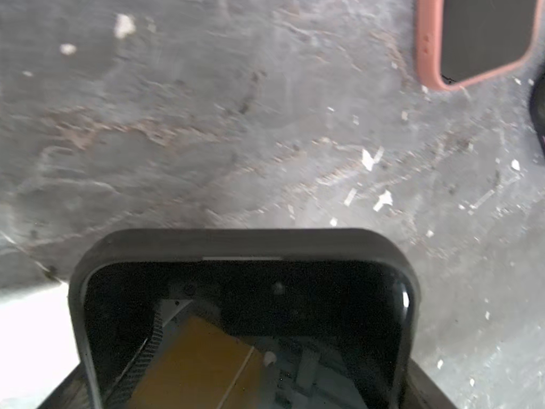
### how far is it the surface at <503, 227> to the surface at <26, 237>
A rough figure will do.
26 cm

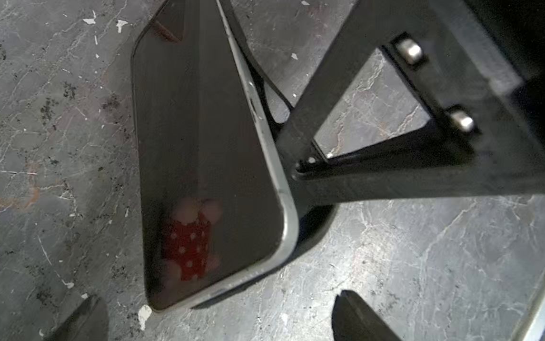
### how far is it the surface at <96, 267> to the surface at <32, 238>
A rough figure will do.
5 cm

